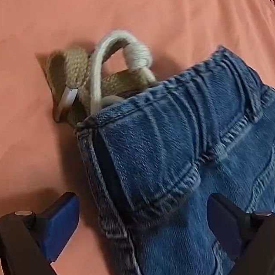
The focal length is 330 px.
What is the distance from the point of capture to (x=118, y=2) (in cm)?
24.0

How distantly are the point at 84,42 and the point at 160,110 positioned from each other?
0.252 feet

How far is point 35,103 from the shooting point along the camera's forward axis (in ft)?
0.547

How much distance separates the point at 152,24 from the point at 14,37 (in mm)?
132

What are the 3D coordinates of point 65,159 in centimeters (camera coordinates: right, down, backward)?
(-3.8, 1.2, -17.0)

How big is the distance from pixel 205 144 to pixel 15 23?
0.132 m

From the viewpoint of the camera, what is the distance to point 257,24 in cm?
45.7

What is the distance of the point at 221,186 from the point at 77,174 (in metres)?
0.084

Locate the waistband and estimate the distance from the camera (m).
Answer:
(185,109), 0.178 m

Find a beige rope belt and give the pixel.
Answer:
(97, 79)

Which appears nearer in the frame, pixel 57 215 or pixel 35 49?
pixel 57 215

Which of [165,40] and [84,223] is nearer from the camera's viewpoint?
[84,223]

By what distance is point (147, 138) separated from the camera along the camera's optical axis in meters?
0.162

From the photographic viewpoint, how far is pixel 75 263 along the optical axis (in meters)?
0.156

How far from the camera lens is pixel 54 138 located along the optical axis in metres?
0.169

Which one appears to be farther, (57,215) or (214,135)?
(214,135)

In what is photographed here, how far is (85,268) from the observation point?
0.160 m

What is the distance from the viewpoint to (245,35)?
0.406 metres

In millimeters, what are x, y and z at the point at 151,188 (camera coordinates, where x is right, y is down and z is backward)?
(7, 25, -159)
